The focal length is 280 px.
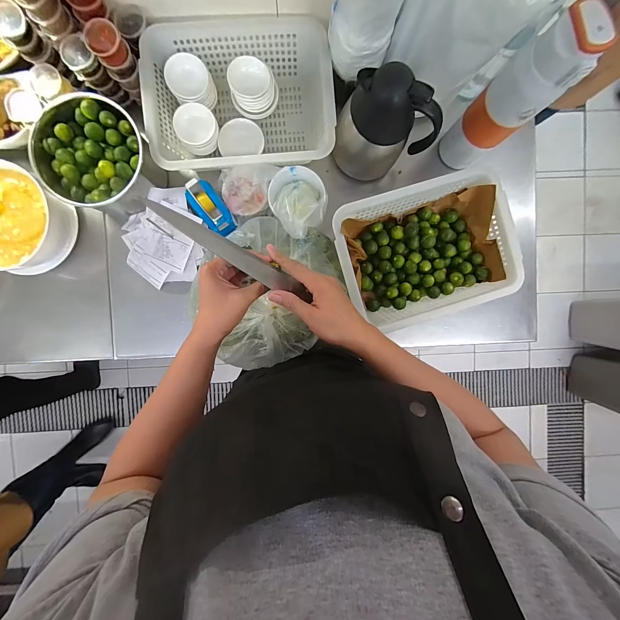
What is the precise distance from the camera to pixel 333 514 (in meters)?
0.193

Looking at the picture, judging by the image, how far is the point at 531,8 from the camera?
30.9cm

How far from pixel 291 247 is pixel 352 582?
0.434 m

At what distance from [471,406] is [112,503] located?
0.412m

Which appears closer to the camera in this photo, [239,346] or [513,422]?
[239,346]

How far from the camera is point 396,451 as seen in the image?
0.229 m

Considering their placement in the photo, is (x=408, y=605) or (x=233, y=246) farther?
(x=233, y=246)

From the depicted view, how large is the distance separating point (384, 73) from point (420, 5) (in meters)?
0.086

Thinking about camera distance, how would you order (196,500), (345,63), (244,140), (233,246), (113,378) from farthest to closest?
(113,378) > (244,140) > (345,63) > (233,246) > (196,500)

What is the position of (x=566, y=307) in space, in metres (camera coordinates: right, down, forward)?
(1.402, -0.012, 1.543)

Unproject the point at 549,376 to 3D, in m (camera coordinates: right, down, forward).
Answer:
(1.287, 0.360, 1.519)

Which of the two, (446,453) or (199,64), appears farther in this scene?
(199,64)

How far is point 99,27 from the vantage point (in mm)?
425

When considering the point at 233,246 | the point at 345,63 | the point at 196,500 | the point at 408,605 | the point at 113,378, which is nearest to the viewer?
the point at 408,605

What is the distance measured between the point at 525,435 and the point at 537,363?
0.390 meters

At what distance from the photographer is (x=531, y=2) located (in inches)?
11.84

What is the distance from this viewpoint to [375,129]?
0.467 metres

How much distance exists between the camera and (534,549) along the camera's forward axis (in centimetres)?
18.6

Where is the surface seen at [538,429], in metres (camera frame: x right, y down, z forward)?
(1.222, 0.638, 1.511)

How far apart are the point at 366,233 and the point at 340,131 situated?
0.186m

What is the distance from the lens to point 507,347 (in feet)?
4.923

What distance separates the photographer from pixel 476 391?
5.203 feet

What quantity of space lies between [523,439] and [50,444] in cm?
254.8
